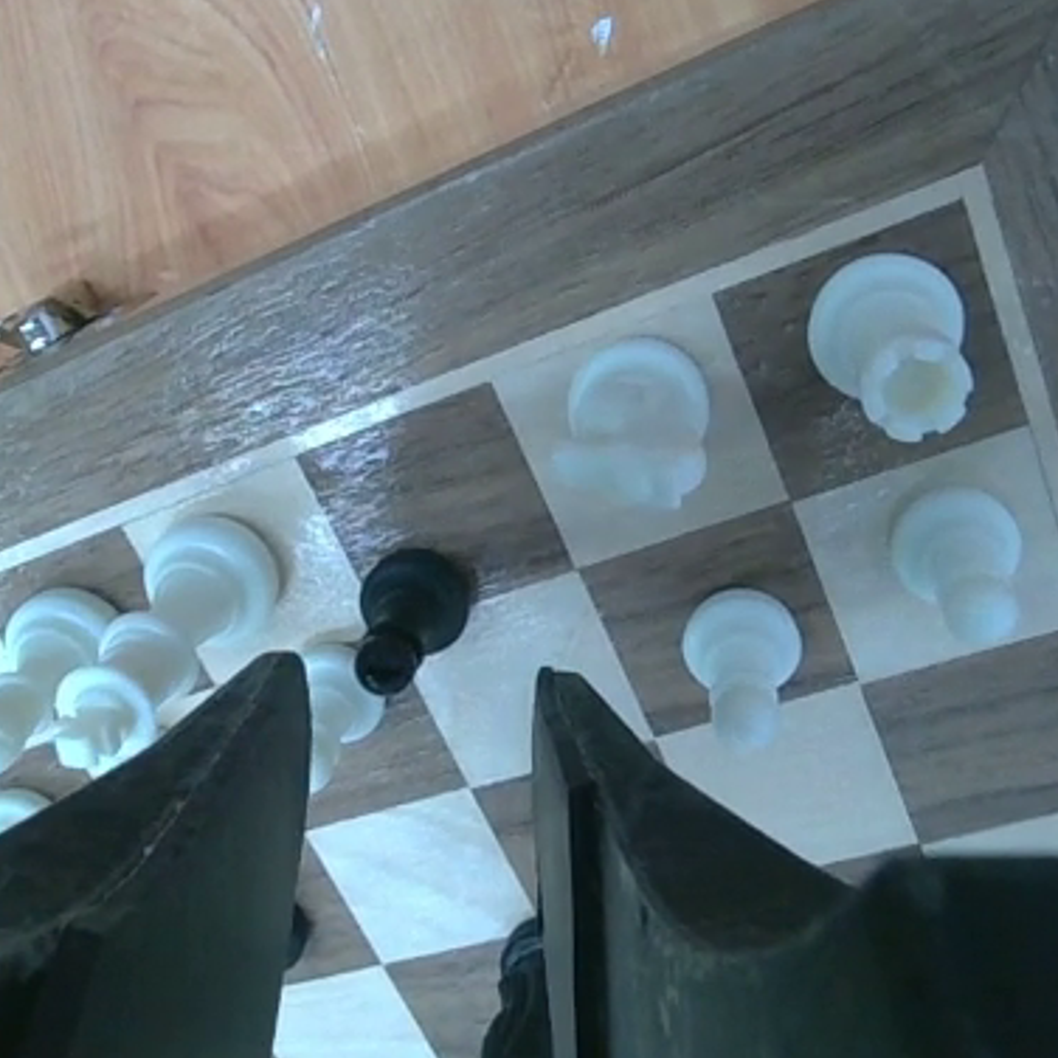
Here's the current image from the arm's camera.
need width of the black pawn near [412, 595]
0.5 in
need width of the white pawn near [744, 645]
0.6 in
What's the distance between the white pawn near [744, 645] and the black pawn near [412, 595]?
1.8 in
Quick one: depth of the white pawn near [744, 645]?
6.4 in
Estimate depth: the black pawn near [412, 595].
6.6 in
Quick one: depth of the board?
6.5 in
